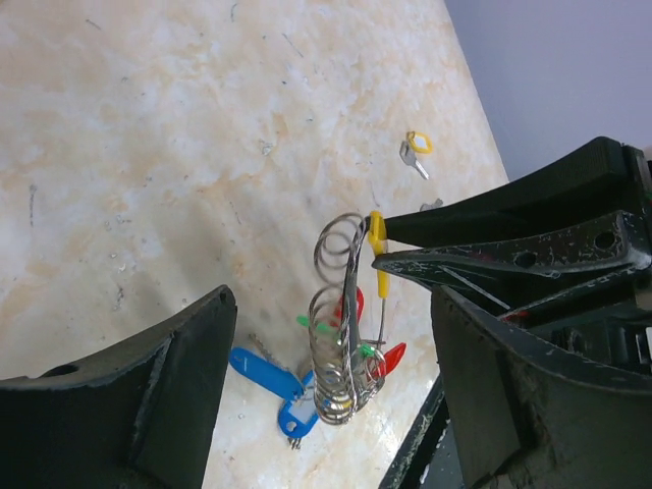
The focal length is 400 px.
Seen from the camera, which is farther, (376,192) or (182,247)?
(376,192)

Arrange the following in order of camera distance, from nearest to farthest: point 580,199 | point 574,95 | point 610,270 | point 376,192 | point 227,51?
1. point 610,270
2. point 580,199
3. point 227,51
4. point 376,192
5. point 574,95

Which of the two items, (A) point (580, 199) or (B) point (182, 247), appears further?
(B) point (182, 247)

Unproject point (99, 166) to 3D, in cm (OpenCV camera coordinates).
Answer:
(-11.7, -4.0, 19.9)

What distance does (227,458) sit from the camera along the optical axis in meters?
0.222

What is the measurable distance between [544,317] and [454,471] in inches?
9.83

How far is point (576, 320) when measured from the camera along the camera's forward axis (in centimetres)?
19.8

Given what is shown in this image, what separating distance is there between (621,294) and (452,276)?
2.98 inches

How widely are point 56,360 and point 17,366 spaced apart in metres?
0.013

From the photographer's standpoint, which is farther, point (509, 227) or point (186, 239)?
point (186, 239)

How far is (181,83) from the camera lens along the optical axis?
0.241m

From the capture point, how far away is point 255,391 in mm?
243

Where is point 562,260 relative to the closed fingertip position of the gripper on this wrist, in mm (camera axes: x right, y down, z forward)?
(99, -13, 21)

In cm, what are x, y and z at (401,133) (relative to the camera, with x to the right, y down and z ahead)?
(7.5, -11.8, 42.1)

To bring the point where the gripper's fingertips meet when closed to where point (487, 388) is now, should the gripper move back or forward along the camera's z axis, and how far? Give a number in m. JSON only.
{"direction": "back", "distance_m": 0.055}

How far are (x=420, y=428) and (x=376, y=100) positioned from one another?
1.068 feet

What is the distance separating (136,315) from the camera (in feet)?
0.656

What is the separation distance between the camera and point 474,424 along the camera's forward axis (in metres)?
0.103

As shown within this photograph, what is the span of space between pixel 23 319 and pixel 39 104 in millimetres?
99

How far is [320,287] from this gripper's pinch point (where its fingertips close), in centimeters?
14.9

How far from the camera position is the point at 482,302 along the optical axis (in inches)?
8.79

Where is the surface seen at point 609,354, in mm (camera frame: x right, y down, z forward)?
(276, 108, 389)

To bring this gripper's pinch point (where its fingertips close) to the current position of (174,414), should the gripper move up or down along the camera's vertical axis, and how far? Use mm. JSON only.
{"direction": "down", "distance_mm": 21}

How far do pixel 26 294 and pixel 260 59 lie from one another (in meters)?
0.214

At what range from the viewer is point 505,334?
0.096 m

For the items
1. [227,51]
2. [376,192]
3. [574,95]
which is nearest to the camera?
[227,51]

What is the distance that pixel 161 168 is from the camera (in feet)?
0.730
